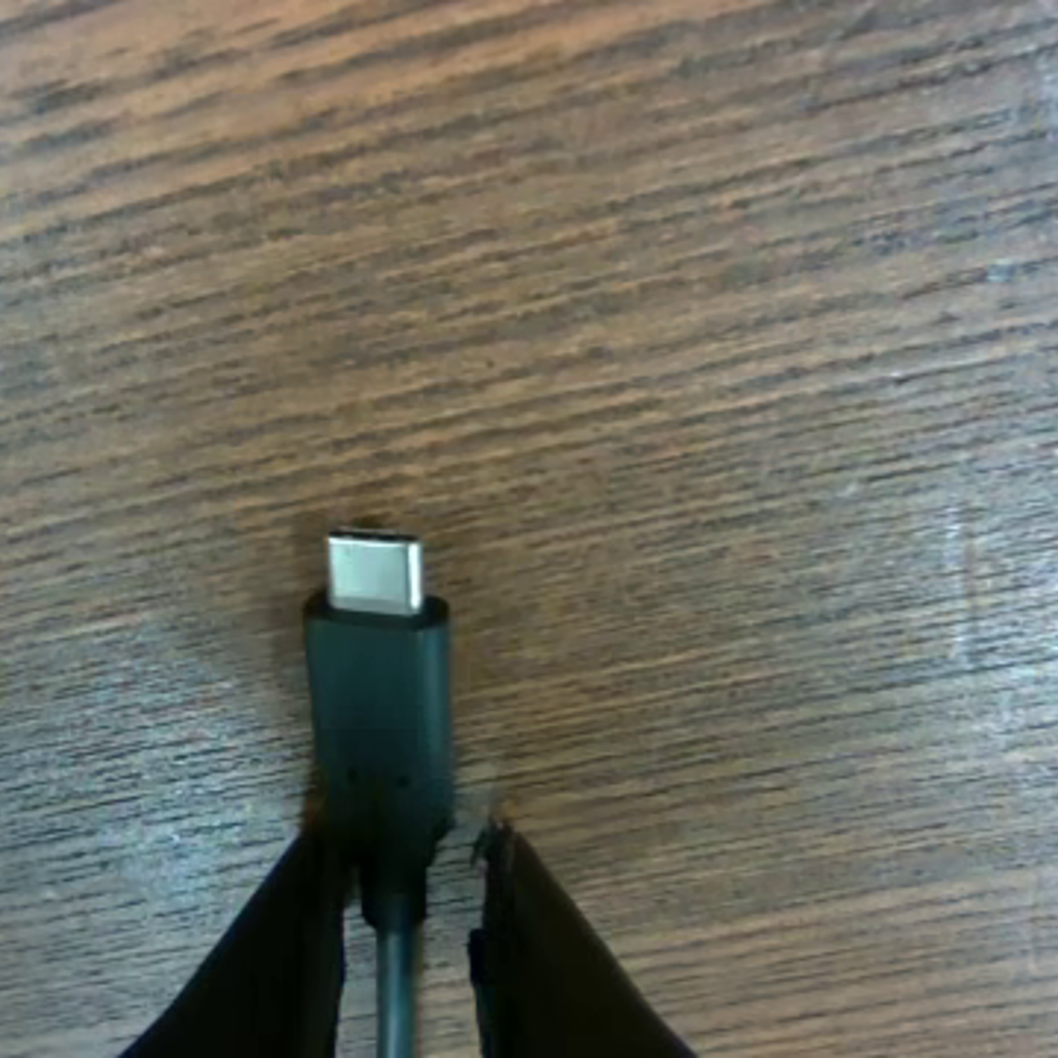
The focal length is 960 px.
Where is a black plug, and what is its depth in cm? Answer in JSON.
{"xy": [374, 618], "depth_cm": 8.2}
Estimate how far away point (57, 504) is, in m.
0.081
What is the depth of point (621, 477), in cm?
8.0
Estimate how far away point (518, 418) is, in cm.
7.8
